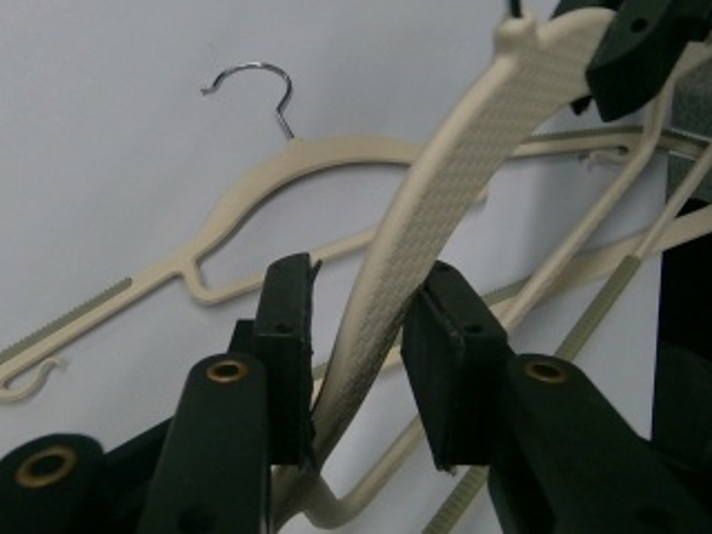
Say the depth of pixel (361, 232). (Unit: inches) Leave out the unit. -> 9.2
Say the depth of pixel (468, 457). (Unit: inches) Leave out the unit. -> 3.2
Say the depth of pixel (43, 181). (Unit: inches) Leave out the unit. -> 9.5
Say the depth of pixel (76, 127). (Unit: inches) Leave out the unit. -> 10.3
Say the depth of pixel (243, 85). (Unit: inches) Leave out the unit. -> 11.3
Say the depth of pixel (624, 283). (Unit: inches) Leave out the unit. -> 9.0
